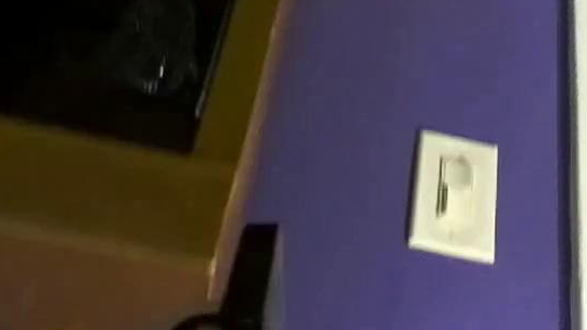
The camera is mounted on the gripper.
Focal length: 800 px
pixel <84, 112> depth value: 63.9 cm
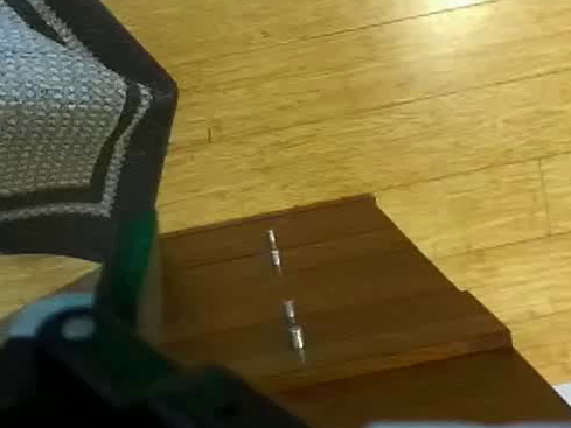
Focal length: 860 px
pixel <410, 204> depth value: 140.7 cm
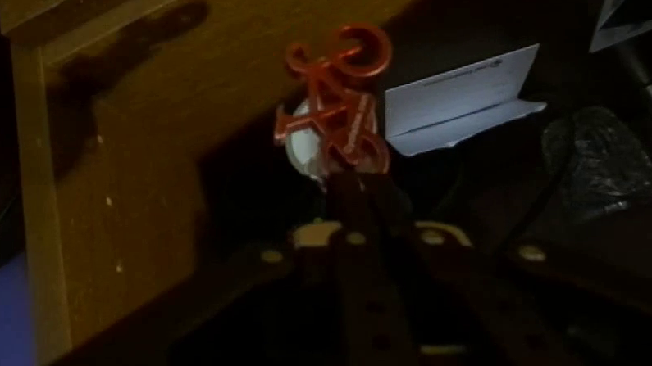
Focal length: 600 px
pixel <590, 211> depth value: 48.0 cm
